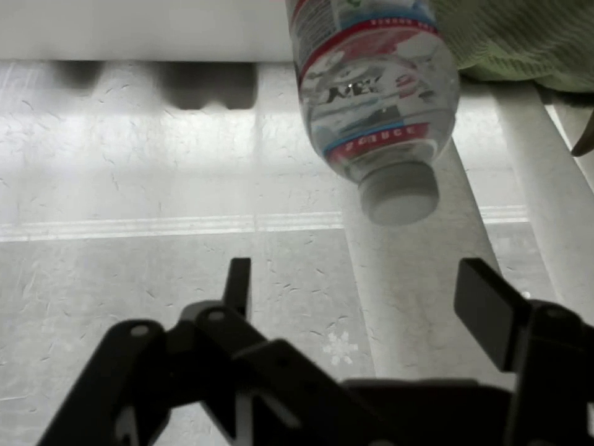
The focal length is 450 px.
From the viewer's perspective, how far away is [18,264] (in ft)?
0.82

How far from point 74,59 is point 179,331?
0.28m

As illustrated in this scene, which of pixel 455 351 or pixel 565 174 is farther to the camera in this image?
pixel 565 174

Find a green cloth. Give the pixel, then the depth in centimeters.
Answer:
[542,38], 29.7 centimeters

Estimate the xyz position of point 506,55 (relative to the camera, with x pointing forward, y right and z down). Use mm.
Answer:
(315, 140, -113)

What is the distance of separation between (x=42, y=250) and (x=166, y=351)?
0.612 feet

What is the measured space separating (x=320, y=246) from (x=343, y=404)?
0.680 feet

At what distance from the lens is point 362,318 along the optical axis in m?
0.27

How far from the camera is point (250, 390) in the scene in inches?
3.64

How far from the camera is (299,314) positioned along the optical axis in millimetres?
263

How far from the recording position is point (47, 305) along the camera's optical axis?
241 millimetres

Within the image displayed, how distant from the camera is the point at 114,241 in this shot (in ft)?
0.87

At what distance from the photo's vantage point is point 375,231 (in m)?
0.29

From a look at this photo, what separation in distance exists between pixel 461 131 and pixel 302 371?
0.30m

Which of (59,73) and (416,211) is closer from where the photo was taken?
(416,211)

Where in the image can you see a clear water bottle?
(377,87)

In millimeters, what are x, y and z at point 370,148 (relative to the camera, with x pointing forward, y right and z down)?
(168, 27, -27)

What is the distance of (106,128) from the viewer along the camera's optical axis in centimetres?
30.6

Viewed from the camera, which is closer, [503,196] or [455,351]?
[455,351]
